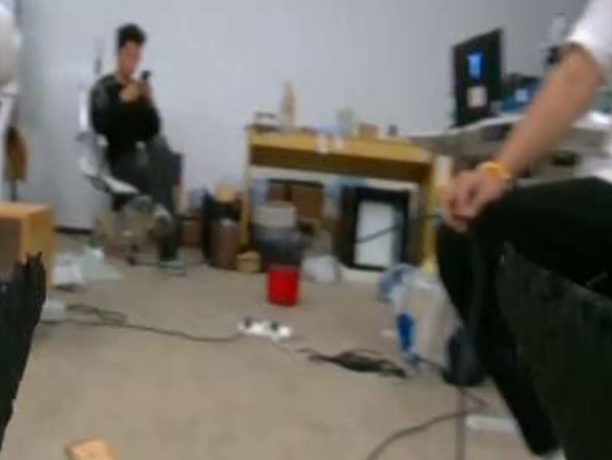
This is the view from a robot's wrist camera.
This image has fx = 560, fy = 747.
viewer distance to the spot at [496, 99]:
215 cm
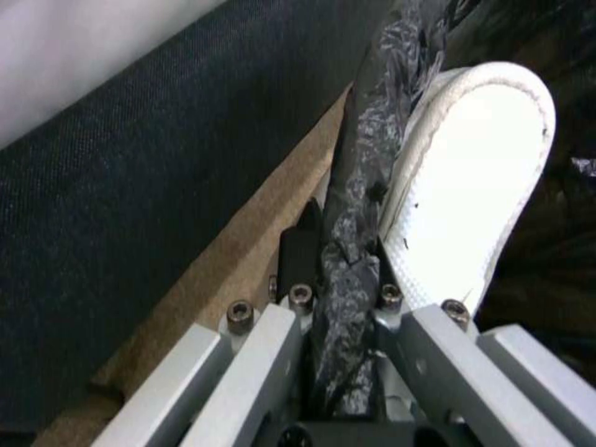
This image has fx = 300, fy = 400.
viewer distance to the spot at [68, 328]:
15 cm
